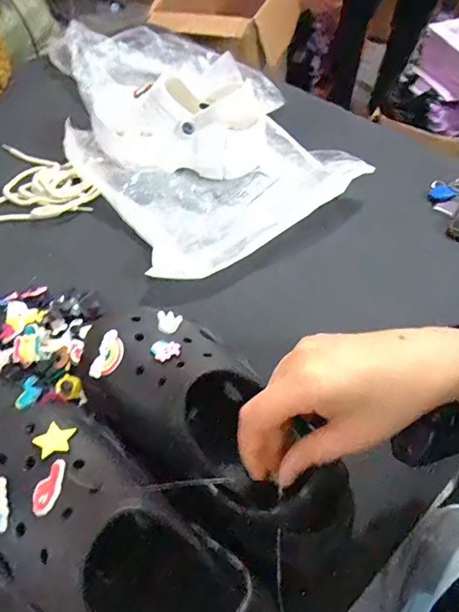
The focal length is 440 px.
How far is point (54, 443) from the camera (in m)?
0.297
